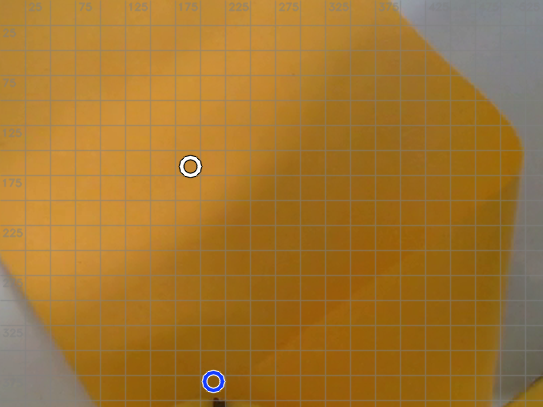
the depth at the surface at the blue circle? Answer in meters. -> 0.094
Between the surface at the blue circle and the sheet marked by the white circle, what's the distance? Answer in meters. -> 0.040
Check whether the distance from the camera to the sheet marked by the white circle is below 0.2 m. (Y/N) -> Y
